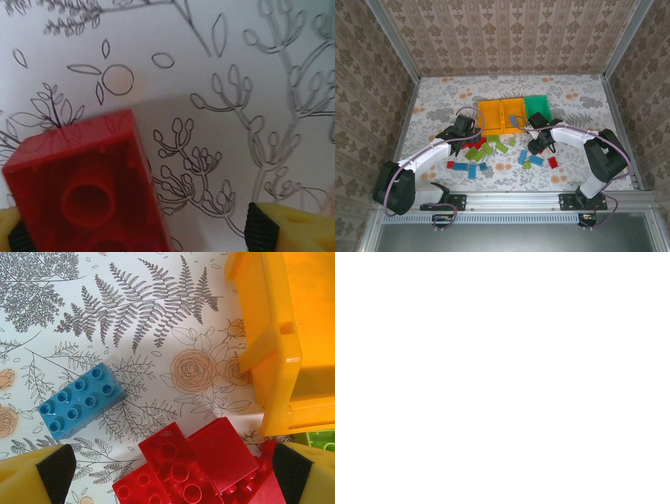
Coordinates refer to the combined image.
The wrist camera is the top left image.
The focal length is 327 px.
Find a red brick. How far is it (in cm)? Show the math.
Pixel: (87, 208)
Edges: (32, 237), (156, 201)
Size in pixels = sqrt((156 - 32)^2 + (237 - 201)^2) = 129 px
Physical size ≈ 3.2 cm
Depth = focal length * physical size / size in pixels = 327 * 3.2 / 129 = 8.1 cm
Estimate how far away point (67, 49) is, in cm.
9.0
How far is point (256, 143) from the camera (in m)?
0.10
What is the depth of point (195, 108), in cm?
9.6
